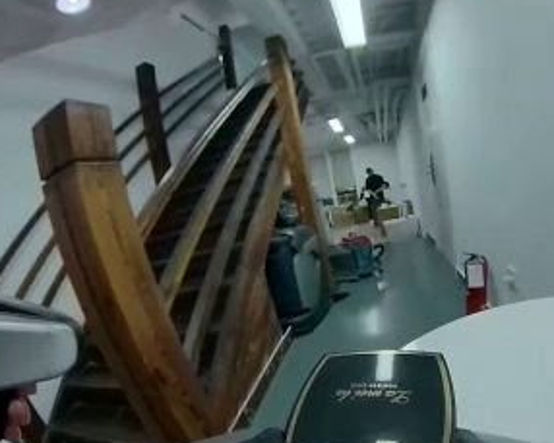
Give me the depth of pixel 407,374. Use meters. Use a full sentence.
Along the camera's viewing axis, pixel 407,374 is 0.09 meters out.
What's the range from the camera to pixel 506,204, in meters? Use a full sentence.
The depth at pixel 506,204 is 1.11 meters.
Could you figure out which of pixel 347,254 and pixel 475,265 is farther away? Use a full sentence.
When pixel 347,254 and pixel 475,265 are compared by camera distance, the farther is pixel 347,254.
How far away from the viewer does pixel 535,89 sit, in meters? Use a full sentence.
In this image, the depth of pixel 535,89 is roughly 0.74 meters.
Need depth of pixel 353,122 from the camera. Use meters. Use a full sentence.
In this image, the depth of pixel 353,122 is roughly 4.70 meters.
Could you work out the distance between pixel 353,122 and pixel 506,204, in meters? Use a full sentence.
The distance from pixel 353,122 to pixel 506,204 is 3.90 meters.
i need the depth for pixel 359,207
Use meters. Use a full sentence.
In camera coordinates, pixel 359,207 has a depth of 4.54 meters.
